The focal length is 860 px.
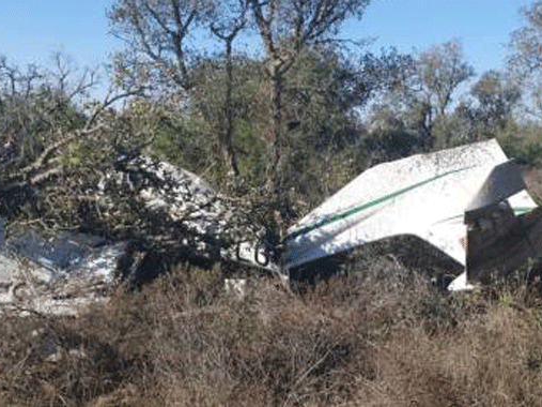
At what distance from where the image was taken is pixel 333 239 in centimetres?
810

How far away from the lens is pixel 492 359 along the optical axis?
209 inches

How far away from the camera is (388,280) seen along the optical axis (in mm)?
6880

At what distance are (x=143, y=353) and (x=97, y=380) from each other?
0.40 metres

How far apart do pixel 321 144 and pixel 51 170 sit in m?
8.07

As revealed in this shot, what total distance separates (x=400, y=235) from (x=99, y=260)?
8.81ft

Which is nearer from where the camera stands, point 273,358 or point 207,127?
point 273,358

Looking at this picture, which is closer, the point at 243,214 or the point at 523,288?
the point at 523,288

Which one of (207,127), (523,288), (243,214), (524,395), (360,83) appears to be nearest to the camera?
(524,395)

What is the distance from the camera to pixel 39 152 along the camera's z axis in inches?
355

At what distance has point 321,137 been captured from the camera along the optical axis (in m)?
15.6

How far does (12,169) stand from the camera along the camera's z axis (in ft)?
26.9

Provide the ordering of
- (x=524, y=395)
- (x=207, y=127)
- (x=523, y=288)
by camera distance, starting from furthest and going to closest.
(x=207, y=127) > (x=523, y=288) > (x=524, y=395)

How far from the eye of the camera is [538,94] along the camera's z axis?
77.2ft

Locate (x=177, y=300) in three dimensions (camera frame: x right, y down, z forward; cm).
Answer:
(-69, 71, 634)

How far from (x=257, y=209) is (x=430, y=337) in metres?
2.54

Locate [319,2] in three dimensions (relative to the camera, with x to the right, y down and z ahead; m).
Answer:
(0.80, -3.34, 14.35)

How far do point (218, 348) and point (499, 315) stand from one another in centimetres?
202

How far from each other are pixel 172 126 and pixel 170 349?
4.40 m

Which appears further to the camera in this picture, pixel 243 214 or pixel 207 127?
pixel 207 127

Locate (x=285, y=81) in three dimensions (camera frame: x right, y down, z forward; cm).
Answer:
(26, -212, 1504)

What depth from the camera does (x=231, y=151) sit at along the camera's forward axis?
13.3 metres

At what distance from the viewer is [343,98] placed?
51.3 feet
